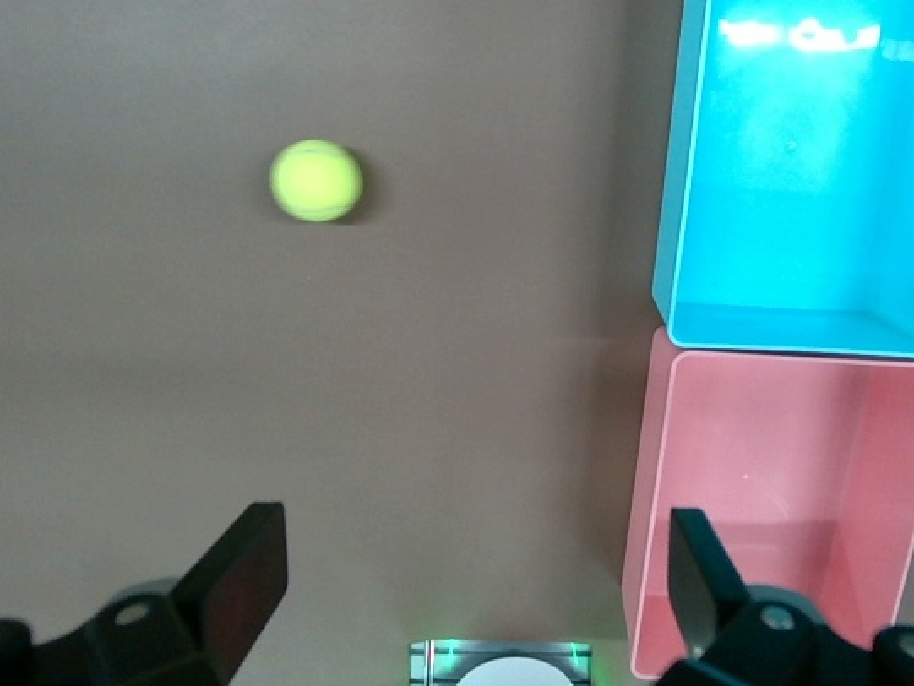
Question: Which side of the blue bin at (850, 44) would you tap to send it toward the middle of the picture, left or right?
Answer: right

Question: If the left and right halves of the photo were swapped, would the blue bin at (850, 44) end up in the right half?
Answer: no

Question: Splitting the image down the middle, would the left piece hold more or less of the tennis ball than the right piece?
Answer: more

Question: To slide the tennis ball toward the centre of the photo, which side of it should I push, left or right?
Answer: left

